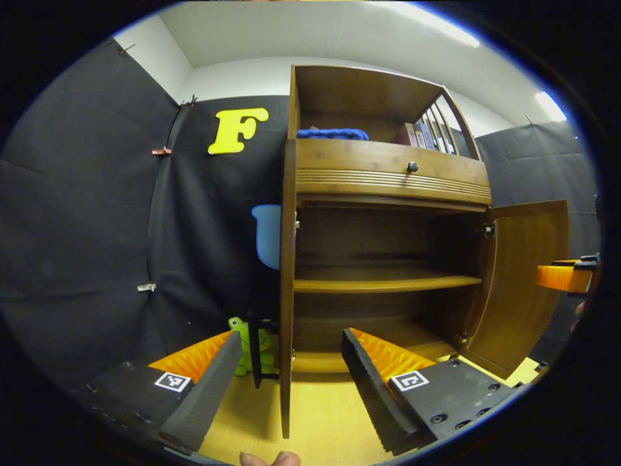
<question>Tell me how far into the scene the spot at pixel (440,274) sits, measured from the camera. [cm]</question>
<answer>Roughly 54.5 centimeters</answer>
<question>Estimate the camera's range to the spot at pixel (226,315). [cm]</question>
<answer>Roughly 84.8 centimeters</answer>
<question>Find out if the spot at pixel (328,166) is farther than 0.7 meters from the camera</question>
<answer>No</answer>
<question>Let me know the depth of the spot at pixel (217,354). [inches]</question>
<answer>Roughly 3.9 inches</answer>
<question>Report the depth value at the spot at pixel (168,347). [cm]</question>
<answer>Roughly 70.3 centimeters</answer>
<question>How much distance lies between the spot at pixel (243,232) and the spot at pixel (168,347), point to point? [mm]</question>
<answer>Roughly 794 millimeters</answer>
